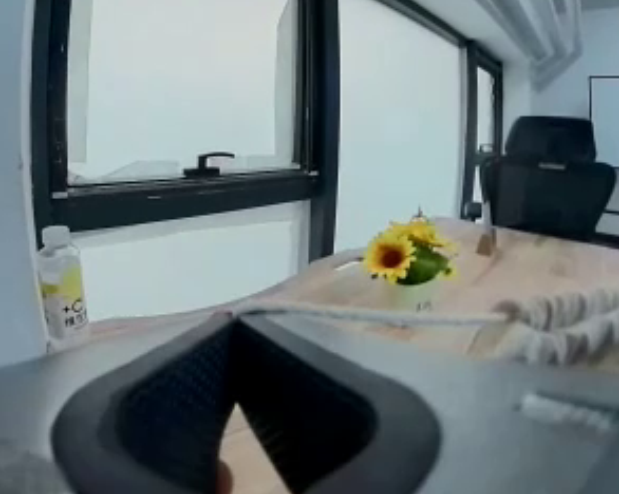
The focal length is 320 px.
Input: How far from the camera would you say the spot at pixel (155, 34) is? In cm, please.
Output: 64.4 cm
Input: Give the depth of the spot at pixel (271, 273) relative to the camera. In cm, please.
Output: 119.8 cm
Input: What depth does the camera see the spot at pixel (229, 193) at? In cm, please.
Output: 90.6 cm
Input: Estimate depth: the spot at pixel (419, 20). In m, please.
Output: 1.470 m
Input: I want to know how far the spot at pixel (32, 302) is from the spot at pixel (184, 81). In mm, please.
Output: 688 mm
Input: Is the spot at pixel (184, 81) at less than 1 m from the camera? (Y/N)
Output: Y
